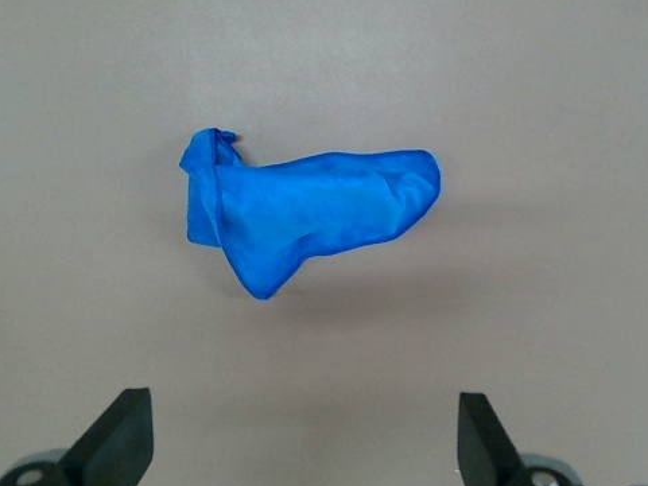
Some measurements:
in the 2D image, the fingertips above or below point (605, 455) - Above.
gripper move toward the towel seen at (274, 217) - 0.054 m to the left, 0.016 m up and 0.350 m forward.
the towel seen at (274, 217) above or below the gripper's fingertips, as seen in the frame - Above.
